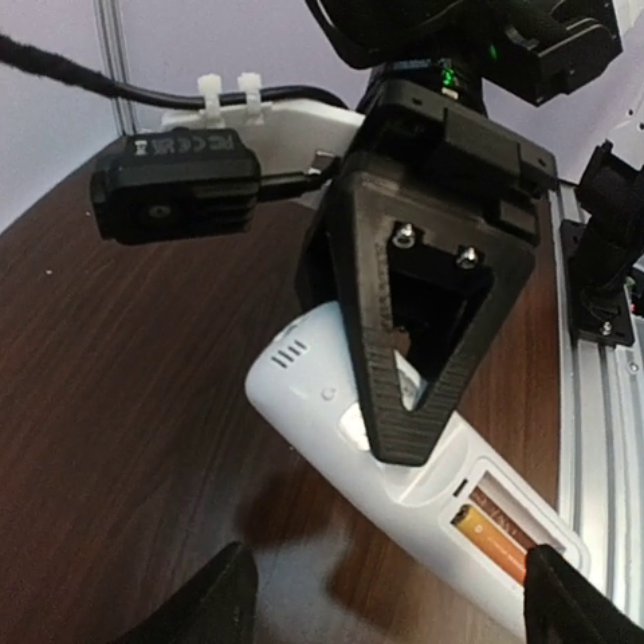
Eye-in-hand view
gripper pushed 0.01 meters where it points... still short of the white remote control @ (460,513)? Yes.
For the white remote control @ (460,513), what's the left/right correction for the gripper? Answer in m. Right: 0.022 meters.
